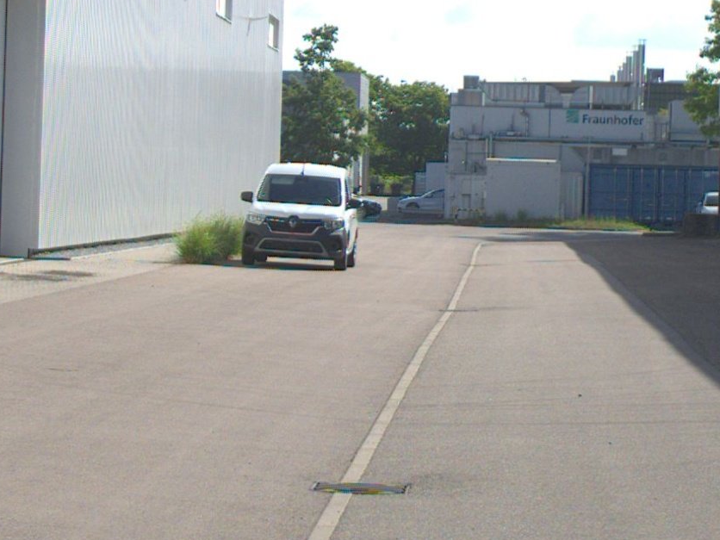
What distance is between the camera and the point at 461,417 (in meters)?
19.9

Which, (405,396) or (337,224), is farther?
(337,224)

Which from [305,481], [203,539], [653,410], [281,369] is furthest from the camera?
[281,369]

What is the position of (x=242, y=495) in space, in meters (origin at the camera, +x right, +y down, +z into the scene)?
(-0.59, 1.13, 14.88)

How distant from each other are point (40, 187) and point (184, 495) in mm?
33413

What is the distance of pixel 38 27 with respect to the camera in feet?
156

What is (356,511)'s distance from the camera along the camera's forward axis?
1449 centimetres

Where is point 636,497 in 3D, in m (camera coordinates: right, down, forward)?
(1.38, 1.13, 14.83)

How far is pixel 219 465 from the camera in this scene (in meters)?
16.3

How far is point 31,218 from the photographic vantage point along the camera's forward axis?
156ft

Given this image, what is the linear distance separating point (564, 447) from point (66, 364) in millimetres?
6290

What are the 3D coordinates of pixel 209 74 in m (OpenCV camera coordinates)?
(-3.43, -4.45, 67.48)

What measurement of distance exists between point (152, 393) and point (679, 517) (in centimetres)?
728

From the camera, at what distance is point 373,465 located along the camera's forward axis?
16.8 m

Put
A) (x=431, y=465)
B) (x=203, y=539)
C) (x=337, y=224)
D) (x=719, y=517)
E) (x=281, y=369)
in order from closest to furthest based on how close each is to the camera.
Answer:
(x=203, y=539) → (x=719, y=517) → (x=431, y=465) → (x=281, y=369) → (x=337, y=224)

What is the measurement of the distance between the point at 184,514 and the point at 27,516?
85cm

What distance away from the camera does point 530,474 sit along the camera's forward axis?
52.6ft

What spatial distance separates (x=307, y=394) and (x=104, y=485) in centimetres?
652

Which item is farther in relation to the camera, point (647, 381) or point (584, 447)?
point (647, 381)

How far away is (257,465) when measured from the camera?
16.4 meters

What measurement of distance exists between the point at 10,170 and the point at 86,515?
32620 mm

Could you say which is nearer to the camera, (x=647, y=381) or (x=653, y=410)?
(x=653, y=410)

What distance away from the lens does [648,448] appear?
17368mm
